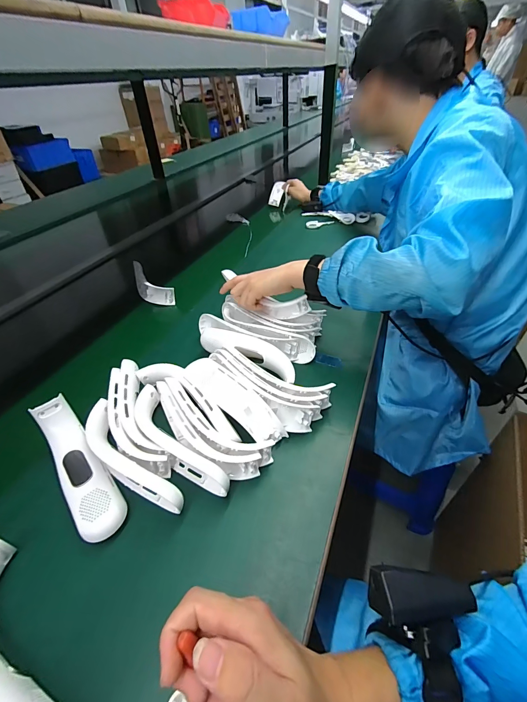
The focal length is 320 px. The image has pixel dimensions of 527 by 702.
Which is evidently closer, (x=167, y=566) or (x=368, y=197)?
(x=167, y=566)

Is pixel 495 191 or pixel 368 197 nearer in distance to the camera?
pixel 495 191

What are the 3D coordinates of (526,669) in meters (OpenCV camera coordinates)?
(0.171, 0.207, 0.205)

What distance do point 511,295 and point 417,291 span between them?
0.307m

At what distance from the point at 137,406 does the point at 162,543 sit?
17.5 centimetres

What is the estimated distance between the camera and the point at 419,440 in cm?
69.4

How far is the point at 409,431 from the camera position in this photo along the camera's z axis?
70.9 cm

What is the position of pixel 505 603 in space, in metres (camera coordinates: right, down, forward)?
(0.184, 0.192, 0.240)

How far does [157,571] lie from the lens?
1.104ft

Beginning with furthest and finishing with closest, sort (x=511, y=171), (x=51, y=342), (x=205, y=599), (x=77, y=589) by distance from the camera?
1. (x=51, y=342)
2. (x=511, y=171)
3. (x=77, y=589)
4. (x=205, y=599)

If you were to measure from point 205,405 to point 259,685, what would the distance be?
0.294 metres

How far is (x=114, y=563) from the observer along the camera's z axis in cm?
34.3

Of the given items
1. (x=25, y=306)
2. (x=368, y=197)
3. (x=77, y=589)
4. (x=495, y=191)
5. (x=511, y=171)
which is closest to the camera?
(x=77, y=589)

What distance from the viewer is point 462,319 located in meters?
0.608

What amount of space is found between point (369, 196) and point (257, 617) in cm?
101.6

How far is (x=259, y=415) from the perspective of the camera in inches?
16.55

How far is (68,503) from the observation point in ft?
1.210

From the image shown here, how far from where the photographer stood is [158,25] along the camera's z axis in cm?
45.5

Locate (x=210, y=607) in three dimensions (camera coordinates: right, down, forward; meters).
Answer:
(-0.033, 0.161, 0.197)

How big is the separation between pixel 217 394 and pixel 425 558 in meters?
0.928

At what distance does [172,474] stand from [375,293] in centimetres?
36.0

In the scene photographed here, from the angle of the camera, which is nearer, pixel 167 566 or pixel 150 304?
pixel 167 566

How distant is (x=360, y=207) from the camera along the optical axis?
98.6cm
